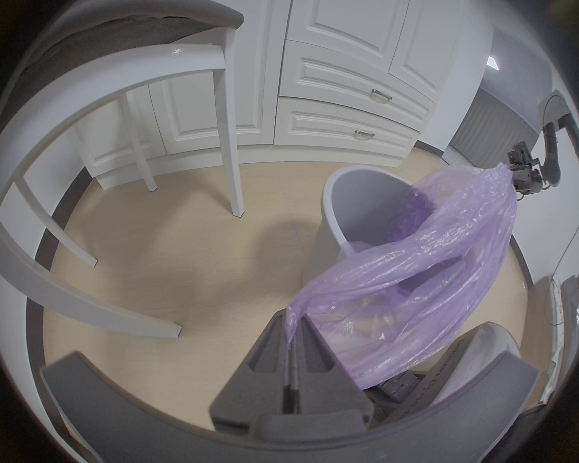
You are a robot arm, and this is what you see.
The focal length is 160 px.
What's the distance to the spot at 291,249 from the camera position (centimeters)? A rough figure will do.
39 cm
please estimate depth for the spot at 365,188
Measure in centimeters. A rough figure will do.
25 cm
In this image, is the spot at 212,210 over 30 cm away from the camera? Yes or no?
Yes
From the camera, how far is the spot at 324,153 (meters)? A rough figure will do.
0.64 m
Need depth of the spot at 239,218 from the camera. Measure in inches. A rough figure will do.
17 in
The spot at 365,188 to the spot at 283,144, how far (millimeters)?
436 mm
